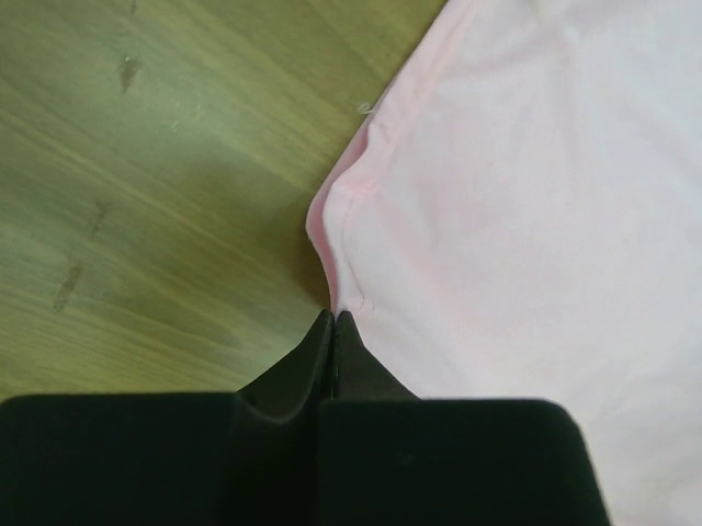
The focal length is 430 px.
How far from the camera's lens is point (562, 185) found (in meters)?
0.258

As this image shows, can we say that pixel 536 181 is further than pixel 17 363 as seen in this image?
Yes

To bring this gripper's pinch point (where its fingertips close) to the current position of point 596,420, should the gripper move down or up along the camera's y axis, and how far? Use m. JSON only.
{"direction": "down", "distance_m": 0.093}

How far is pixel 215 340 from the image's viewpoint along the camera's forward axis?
20.8cm

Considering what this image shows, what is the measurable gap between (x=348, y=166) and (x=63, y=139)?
12.1 cm

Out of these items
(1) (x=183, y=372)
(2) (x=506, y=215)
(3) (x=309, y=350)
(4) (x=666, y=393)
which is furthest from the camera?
(4) (x=666, y=393)

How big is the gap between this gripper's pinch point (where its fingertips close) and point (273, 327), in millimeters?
76

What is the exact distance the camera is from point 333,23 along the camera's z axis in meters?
0.196

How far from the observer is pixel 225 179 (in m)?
0.195

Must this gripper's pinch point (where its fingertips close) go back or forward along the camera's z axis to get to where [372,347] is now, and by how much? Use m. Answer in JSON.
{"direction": "forward", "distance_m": 0.084}

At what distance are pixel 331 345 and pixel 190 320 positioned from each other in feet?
0.371

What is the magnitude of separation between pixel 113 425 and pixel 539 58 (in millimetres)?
269

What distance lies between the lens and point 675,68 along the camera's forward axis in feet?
0.886

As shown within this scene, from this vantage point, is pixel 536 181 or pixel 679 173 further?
pixel 679 173

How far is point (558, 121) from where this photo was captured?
248 mm

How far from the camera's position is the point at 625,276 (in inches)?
11.50

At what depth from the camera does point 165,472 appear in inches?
1.17

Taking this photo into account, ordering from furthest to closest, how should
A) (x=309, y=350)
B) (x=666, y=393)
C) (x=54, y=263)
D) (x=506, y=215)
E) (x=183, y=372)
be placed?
(x=666, y=393) → (x=506, y=215) → (x=183, y=372) → (x=54, y=263) → (x=309, y=350)

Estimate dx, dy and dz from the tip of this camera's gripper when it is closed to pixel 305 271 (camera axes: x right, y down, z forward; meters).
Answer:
(-0.018, -0.017, 0.067)

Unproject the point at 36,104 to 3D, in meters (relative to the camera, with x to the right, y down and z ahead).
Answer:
(-0.124, -0.064, 0.166)

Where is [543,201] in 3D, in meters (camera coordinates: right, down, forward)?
(0.114, -0.040, 0.256)

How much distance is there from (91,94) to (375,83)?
12.4 centimetres

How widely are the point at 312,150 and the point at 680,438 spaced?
382 millimetres

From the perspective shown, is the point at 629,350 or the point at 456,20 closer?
the point at 456,20

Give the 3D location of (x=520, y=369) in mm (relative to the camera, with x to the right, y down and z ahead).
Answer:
(108, 66, 277)

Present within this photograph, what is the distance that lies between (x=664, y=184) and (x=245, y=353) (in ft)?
0.956

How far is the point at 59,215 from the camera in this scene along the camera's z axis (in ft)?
0.578
